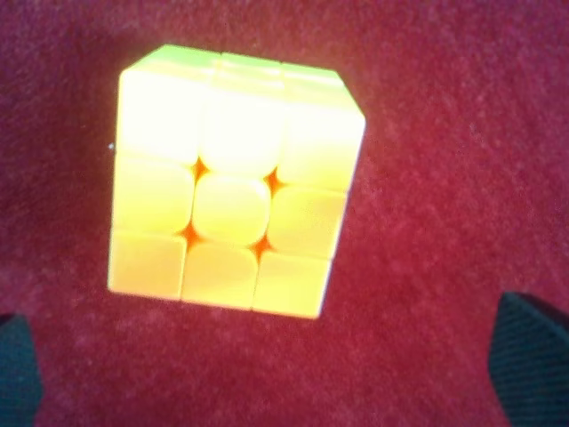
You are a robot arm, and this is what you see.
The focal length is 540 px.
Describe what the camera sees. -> A brightly lit puzzle cube with a yellow face and a strip of green along its top edge rests on a deep red, fabric-like surface. The light washes out the upper part of the yellow face. Dark gripper fingers show at the lower left and lower right edges.
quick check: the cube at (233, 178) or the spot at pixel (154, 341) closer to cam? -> the cube at (233, 178)
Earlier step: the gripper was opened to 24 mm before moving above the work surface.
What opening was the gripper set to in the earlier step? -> 24 mm
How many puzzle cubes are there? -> One
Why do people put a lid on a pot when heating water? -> A lid keeps the heat in, so the water boils sooner.
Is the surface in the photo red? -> Yes, it's red.
